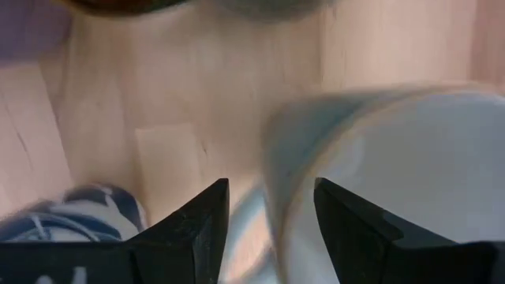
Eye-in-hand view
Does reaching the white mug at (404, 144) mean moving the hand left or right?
Right!
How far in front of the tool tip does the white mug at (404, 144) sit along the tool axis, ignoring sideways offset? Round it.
That'd be 0.08 metres.
